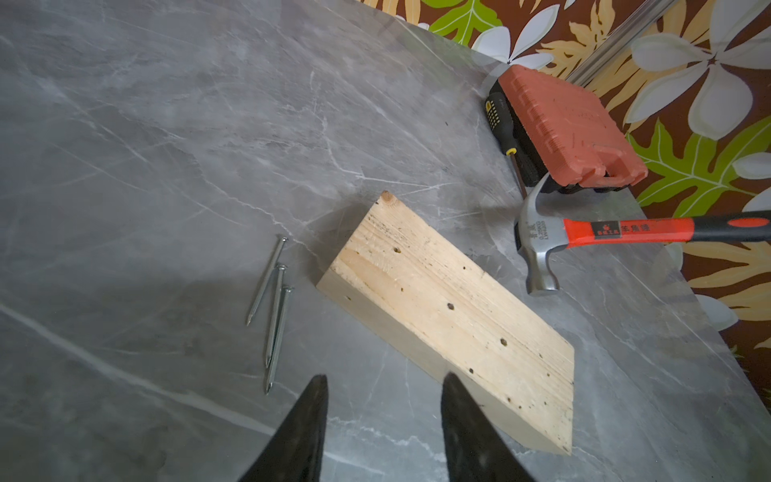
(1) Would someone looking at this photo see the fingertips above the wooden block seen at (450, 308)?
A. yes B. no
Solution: B
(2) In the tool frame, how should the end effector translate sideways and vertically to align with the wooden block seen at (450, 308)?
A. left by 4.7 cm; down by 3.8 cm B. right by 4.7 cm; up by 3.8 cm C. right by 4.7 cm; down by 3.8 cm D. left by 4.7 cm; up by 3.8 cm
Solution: C
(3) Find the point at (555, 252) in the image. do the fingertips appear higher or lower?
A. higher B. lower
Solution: B
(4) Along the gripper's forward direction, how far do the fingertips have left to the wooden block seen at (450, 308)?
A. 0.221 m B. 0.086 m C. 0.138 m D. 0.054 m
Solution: B
